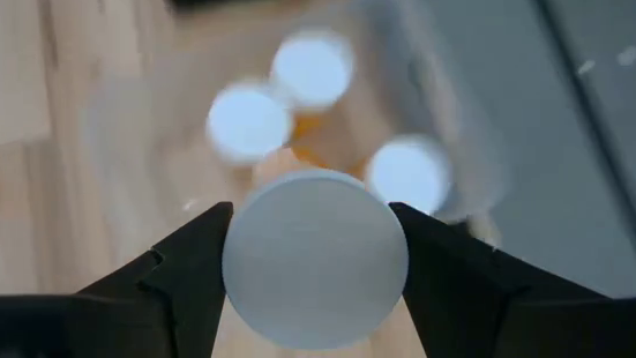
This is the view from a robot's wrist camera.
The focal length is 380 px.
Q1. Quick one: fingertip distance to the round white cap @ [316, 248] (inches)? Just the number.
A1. 1.0

